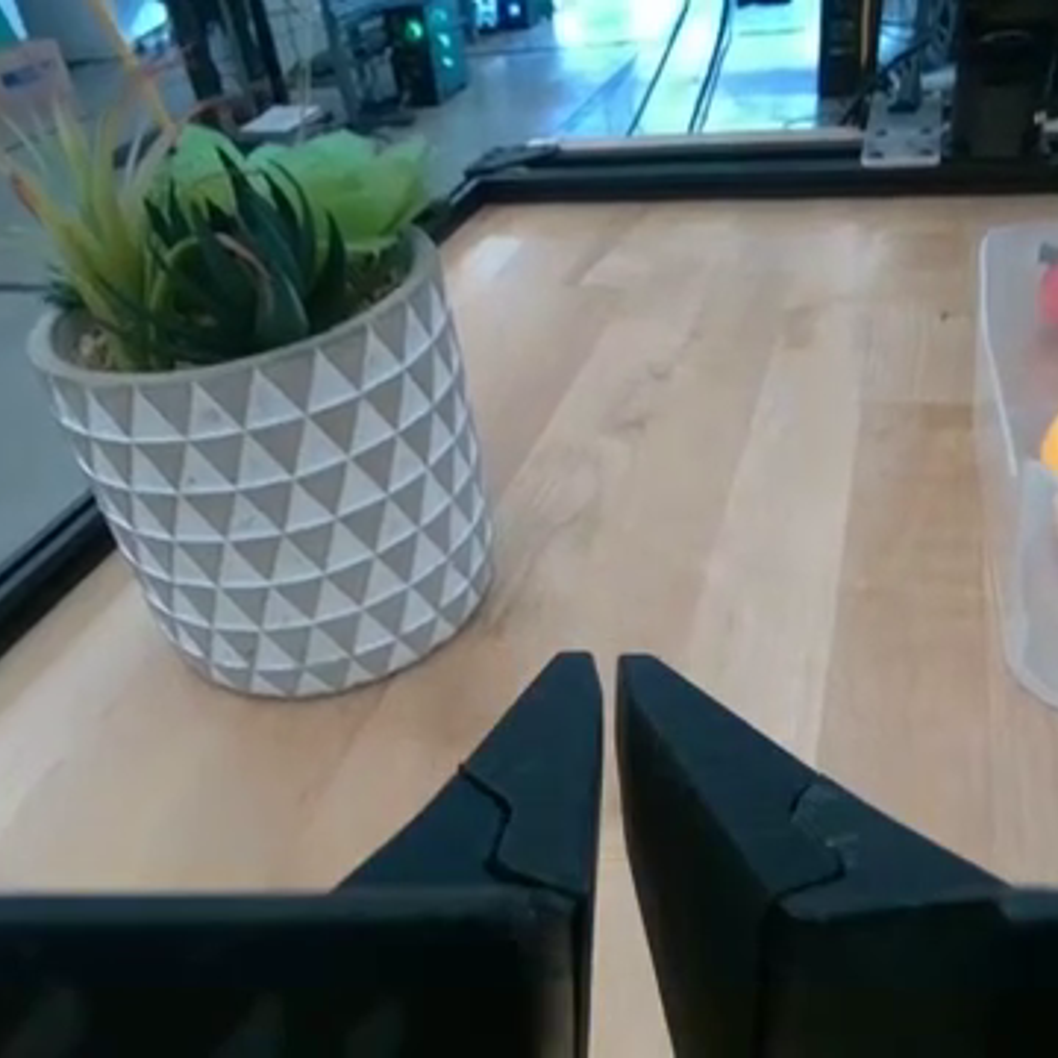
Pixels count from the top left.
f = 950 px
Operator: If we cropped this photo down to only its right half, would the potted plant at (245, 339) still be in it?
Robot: no
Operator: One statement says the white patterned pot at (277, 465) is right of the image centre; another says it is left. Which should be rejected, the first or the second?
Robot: the first
